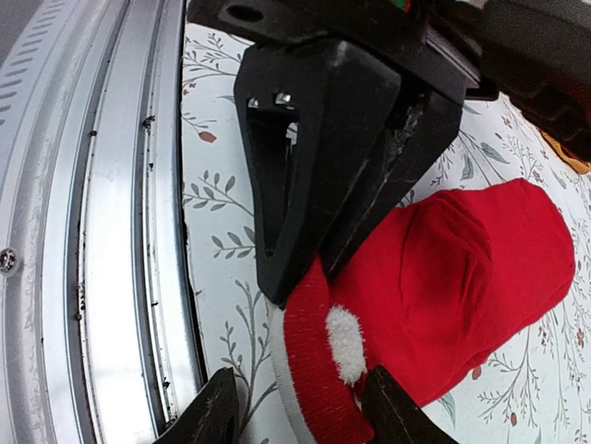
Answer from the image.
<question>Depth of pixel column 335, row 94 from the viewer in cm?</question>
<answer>Approximately 6 centimetres</answer>
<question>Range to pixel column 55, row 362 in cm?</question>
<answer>Approximately 8 centimetres</answer>
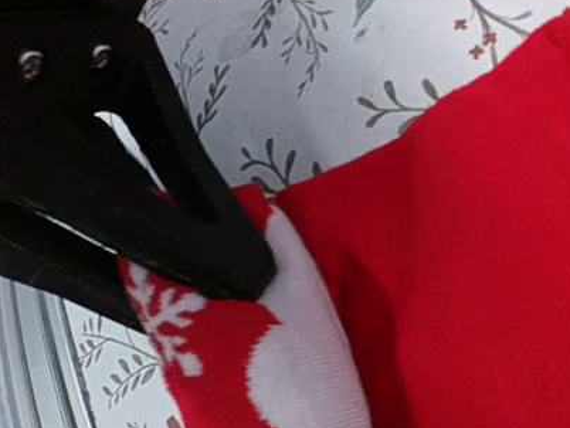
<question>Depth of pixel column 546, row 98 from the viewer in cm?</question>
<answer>Approximately 9 centimetres</answer>
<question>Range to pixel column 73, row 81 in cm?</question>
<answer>Approximately 9 centimetres</answer>
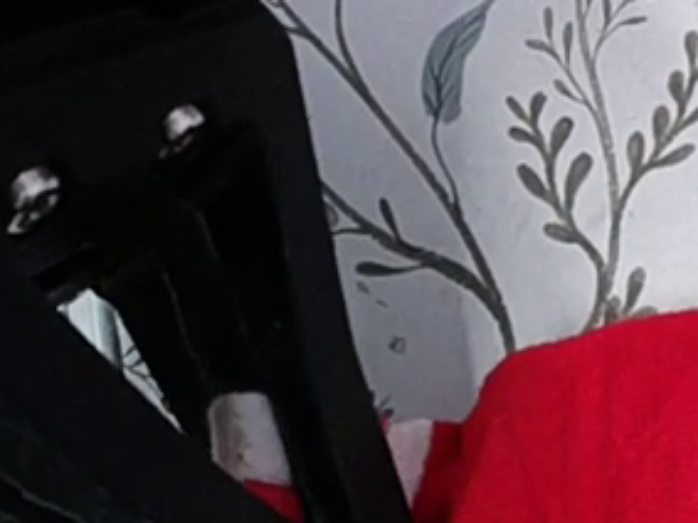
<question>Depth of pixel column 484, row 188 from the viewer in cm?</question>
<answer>Approximately 13 centimetres</answer>
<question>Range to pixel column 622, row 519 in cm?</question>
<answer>Approximately 9 centimetres</answer>
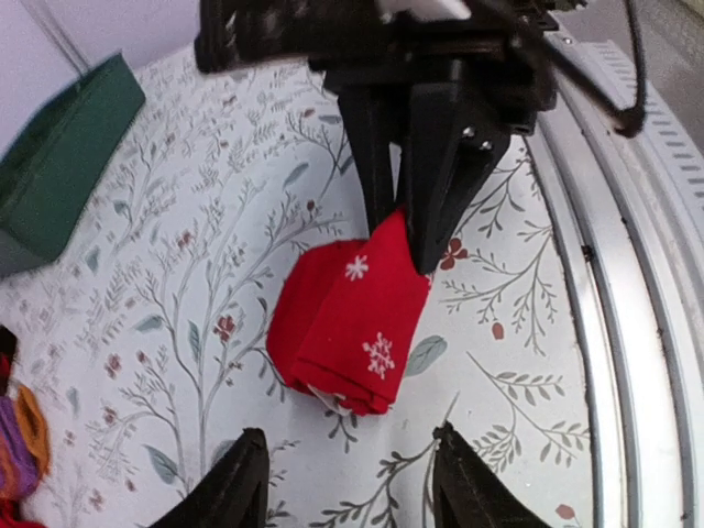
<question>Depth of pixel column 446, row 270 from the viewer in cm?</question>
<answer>Approximately 18 centimetres</answer>
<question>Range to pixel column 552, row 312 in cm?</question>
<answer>Approximately 16 centimetres</answer>
